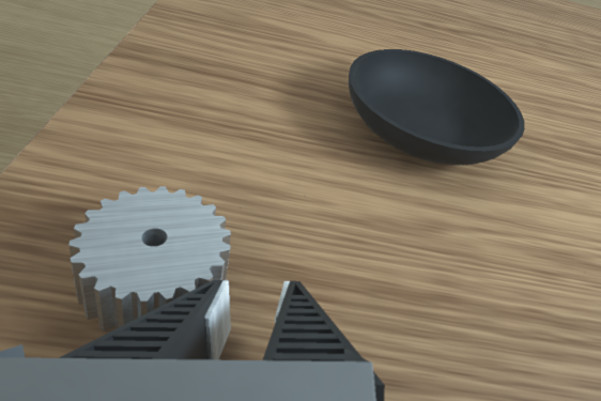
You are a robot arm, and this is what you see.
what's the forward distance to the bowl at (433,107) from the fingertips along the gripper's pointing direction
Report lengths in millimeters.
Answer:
160 mm
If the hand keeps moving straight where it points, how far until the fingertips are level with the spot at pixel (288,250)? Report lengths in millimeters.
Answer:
41 mm
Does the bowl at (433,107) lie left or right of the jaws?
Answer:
right
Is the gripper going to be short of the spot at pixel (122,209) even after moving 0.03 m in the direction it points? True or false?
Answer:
false
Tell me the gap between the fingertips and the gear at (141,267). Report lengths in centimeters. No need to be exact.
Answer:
3 cm
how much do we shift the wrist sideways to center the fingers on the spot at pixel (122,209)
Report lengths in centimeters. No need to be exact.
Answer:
left: 4 cm
